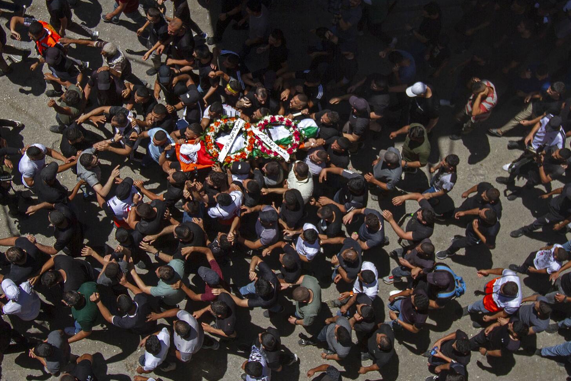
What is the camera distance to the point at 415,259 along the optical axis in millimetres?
7864

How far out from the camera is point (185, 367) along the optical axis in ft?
26.6

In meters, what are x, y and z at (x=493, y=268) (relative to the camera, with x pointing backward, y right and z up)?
(-9.34, 3.56, -1.33)

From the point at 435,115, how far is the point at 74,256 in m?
6.34

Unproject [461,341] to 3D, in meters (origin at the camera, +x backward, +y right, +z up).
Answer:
(-7.27, 2.35, -2.02)

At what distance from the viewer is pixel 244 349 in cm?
821

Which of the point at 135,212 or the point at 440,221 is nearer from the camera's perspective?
the point at 135,212

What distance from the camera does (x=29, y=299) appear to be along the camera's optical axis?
7193 millimetres

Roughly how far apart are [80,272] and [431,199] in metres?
5.53

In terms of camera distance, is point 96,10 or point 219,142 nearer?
point 219,142

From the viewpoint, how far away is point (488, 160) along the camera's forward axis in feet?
33.2

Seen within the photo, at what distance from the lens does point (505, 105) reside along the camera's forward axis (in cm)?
1051

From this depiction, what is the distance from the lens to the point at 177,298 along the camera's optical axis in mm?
7305

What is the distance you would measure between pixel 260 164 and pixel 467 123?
401cm

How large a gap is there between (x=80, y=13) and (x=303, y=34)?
4601 millimetres

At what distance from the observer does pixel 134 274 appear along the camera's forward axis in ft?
24.1

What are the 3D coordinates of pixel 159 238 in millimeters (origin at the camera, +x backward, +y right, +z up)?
(-8151, -1987, -754)

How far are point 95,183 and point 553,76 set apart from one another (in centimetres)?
909

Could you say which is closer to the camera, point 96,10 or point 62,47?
point 62,47

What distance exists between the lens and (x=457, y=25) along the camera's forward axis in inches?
415

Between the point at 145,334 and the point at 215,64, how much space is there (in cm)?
488
